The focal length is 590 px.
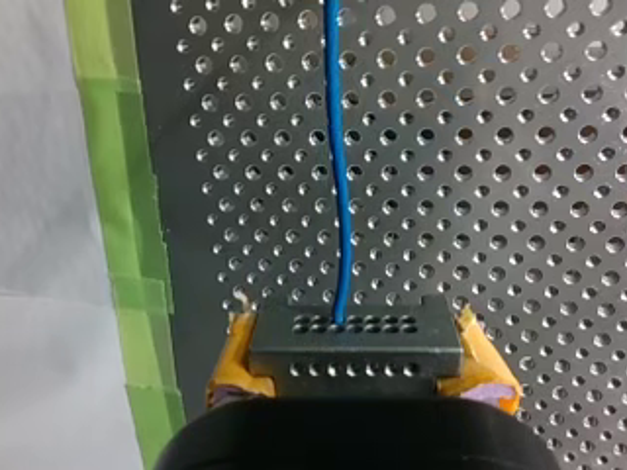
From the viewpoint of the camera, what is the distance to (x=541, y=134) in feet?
0.991

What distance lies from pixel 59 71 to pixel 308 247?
0.578 ft

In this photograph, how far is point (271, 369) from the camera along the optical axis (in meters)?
0.116

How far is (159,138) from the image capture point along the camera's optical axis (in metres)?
0.352

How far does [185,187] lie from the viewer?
1.183 ft

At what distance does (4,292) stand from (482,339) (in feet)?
1.351

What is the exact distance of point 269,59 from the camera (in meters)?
0.318

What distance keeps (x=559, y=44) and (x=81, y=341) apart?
0.366 meters

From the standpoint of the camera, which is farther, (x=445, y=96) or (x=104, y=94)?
(x=104, y=94)

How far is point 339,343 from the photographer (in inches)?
4.51

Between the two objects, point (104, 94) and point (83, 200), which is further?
point (83, 200)

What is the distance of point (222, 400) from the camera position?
0.114m

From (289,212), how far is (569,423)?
0.219 meters

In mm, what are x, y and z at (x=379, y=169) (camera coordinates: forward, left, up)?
(326, -36, 36)

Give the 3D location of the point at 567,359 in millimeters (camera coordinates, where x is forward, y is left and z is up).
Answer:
(343, -151, -74)

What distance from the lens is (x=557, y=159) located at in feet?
0.984

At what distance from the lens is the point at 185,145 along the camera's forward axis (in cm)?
35.0

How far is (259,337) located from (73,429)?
424 mm

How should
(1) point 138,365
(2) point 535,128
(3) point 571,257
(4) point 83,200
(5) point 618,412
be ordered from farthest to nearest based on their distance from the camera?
(1) point 138,365 → (4) point 83,200 → (5) point 618,412 → (3) point 571,257 → (2) point 535,128

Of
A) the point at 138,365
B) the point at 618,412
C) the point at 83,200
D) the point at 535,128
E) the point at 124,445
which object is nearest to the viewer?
the point at 535,128

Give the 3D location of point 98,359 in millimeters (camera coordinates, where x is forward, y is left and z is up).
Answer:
(438, 156, -91)

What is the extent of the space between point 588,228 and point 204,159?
21.9cm

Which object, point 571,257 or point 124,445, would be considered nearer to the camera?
point 571,257
